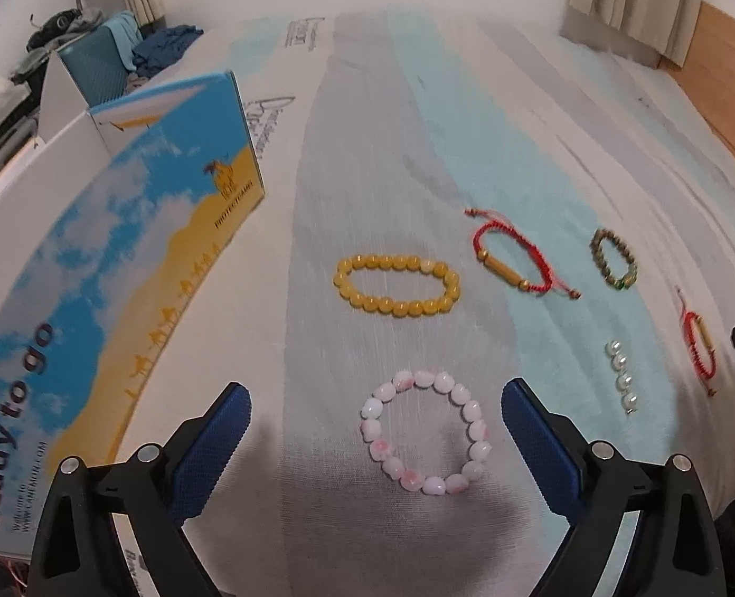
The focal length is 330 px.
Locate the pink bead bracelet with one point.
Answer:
(426,432)

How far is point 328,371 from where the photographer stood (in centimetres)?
18.3

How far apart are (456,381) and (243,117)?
234 mm

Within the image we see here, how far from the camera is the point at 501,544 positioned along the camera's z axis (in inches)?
5.03

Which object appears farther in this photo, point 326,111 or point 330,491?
point 326,111

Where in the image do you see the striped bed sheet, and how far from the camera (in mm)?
[421, 127], 347 mm

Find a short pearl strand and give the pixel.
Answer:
(622, 375)

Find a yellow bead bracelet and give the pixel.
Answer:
(396, 285)

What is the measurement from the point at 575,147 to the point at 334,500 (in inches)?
19.05

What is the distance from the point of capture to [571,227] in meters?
0.25

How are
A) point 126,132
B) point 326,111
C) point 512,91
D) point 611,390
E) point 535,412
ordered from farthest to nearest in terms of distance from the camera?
point 512,91
point 326,111
point 126,132
point 611,390
point 535,412

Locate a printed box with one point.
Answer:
(115, 248)

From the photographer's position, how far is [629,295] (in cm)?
20.8

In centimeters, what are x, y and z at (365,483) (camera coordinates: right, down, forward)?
(-0.2, 9.5, 14.9)

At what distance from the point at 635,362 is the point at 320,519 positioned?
0.781 ft

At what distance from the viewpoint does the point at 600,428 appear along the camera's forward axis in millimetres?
159

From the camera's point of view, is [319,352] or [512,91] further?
[512,91]

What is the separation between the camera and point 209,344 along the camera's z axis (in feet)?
0.62

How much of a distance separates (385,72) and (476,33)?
48.5 cm

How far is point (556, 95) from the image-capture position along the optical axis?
471 mm

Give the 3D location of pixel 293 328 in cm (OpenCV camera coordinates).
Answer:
(-4.6, 1.9, 19.8)

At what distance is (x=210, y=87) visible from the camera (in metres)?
0.16
